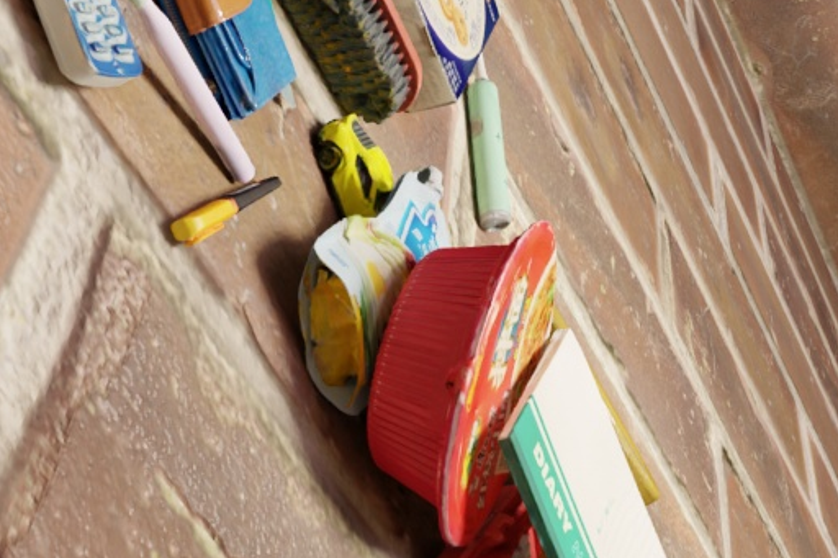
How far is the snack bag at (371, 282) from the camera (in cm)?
89.9
